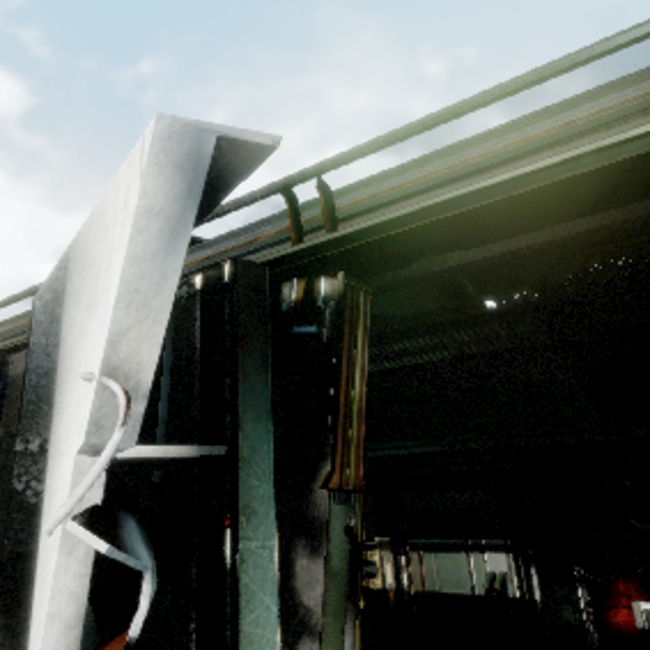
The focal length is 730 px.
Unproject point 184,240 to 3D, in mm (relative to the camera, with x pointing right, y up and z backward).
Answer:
(-320, 192, -1648)

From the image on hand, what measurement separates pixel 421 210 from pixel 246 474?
0.91 meters

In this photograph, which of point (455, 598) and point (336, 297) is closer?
point (336, 297)

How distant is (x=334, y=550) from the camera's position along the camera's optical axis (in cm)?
230

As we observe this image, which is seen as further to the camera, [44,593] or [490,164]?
[490,164]

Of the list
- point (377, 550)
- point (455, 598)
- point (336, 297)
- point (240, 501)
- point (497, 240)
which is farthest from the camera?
point (377, 550)

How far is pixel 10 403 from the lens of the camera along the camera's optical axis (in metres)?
3.46

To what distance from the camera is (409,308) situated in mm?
7999

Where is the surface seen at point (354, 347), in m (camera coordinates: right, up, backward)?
(0.08, -0.05, -2.41)

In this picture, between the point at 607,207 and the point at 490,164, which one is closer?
the point at 490,164

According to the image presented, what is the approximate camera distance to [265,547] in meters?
2.26

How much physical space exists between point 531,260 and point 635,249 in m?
0.81

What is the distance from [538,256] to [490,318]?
35.8 inches

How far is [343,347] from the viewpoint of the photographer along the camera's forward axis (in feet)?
7.75

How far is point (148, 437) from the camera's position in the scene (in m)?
2.58

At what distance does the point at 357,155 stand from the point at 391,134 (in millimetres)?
214

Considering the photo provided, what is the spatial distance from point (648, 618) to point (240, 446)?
9960 millimetres

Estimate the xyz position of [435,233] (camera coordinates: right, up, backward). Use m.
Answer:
(0.84, 0.76, -6.10)

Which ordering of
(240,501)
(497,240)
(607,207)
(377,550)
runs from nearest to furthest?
(240,501), (607,207), (497,240), (377,550)

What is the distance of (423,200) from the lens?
2.09 meters

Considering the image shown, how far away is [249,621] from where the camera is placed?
217 cm

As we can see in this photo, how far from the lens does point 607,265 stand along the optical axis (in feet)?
22.8

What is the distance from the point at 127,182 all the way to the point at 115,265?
20 cm
